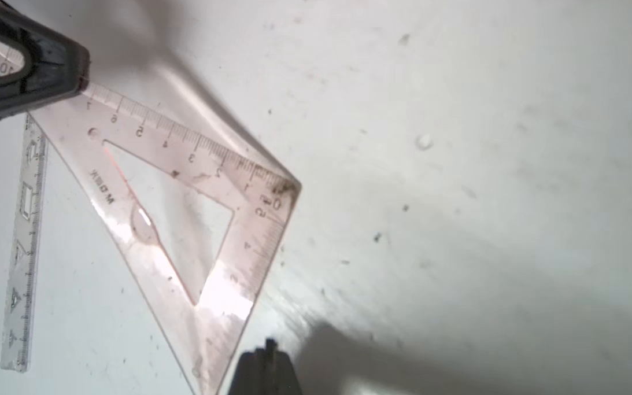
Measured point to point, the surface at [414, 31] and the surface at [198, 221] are 8 centimeters apart.
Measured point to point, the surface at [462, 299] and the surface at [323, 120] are 5 centimeters apart.
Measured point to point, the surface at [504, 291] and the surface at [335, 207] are 4 centimeters apart.
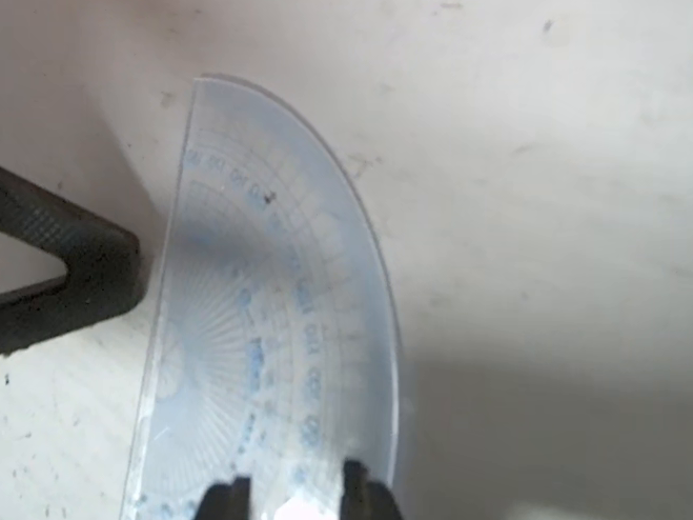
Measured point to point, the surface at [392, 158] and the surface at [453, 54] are 2 centimeters apart.
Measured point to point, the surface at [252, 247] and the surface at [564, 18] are 6 centimeters apart.
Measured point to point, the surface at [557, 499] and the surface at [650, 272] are 3 centimeters apart.
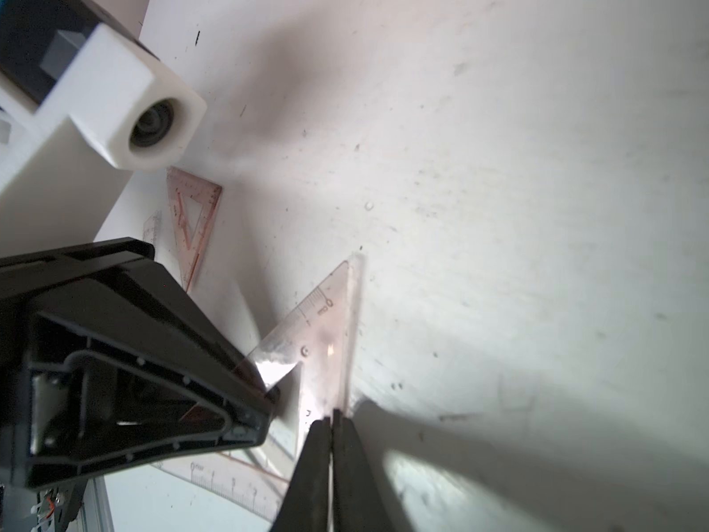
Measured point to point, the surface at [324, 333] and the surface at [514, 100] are 9 centimeters apart.
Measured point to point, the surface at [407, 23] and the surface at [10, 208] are 14 centimeters apart.
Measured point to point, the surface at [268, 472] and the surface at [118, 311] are 8 centimeters apart.
